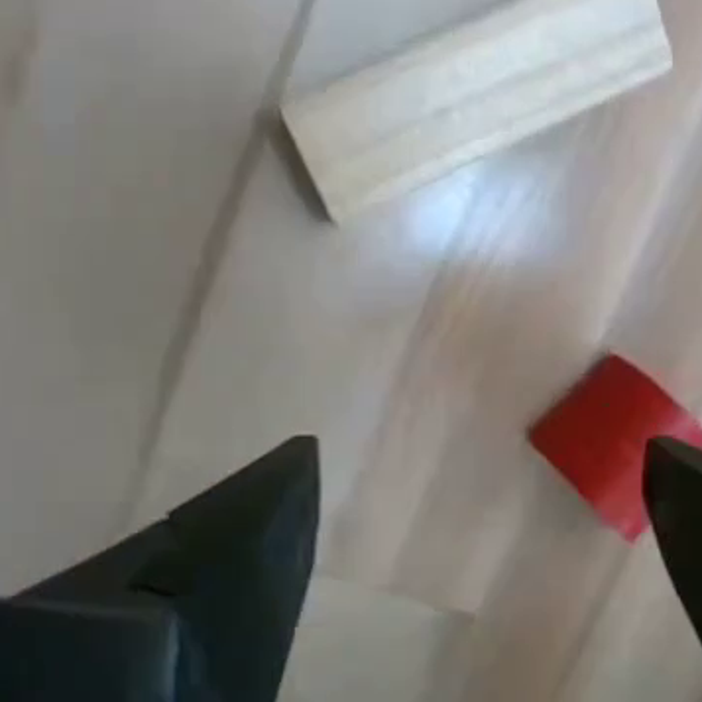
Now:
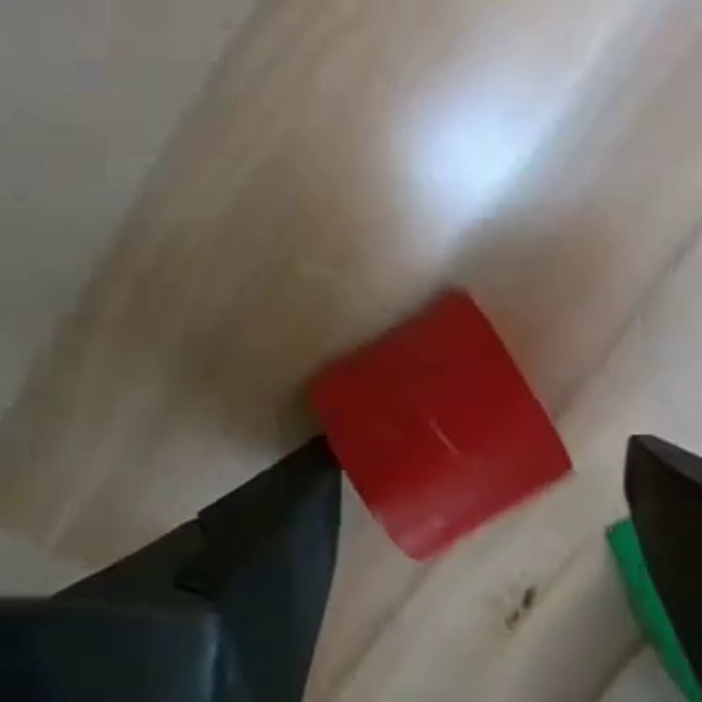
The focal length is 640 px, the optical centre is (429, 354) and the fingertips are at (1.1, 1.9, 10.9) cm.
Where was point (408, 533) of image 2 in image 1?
[622, 522]
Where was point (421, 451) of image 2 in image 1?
[613, 463]
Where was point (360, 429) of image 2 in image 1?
[569, 454]
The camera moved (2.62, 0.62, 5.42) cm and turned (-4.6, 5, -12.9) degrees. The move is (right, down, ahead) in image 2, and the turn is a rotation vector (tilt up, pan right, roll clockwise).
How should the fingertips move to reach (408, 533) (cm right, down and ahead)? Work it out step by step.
Match in image 1: (622, 522)
Lens distortion: small
With the camera's turn undone = (622, 522) rotated by (4.6, -5, 12.9) degrees = (525, 497)
Disparity in x = 525 - 408 = 117 px
Pixels from centre = 525 - 429 = 96 px
Depth = (focal length * move right - pixels from centre * move ahead) / disparity = (640 * 2.62 - 96 * 5.42) / 117 = (1676.8 - 520.32) / 117 = 1156.48 / 117 = 9.9 cm
Right of the camera = (x - centre x) * depth / focal length = (408 - 429) * 9.9 / 640 = -0.3 cm
Down from the camera = (y - centre y) * depth / focal length = (533 - 354) * 9.9 / 640 = 2.8 cm
Offset = (right, down, depth) - fingertips = (-0.3, 2.8, 9.9) - (1.1, 1.9, 10.9) = (-1.4, 0.9, -1.0) cm
Would the fingertips close on that exact spot? yes
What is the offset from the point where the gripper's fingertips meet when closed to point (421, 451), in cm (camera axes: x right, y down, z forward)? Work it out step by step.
Match in image 1: (613, 463)
Lens distortion: small
With the camera's turn undone = (613, 463) rotated by (4.6, -5, 12.9) degrees = (530, 440)
Disparity in x = 530 - 421 = 109 px
Pixels from centre = 530 - 429 = 101 px
Depth = (focal length * move right - pixels from centre * move ahead) / disparity = (640 * 2.62 - 101 * 5.42) / 109 = (1676.8 - 547.42) / 109 = 1129.38 / 109 = 10.4 cm
Right of the camera = (x - centre x) * depth / focal length = (421 - 429) * 10.4 / 640 = -0.1 cm
Down from the camera = (y - centre y) * depth / focal length = (451 - 354) * 10.4 / 640 = 1.6 cm
Offset = (right, down, depth) - fingertips = (-0.1, 1.6, 10.4) - (1.1, 1.9, 10.9) = (-1.2, -0.3, -0.5) cm
Would the fingertips close on that exact spot? yes
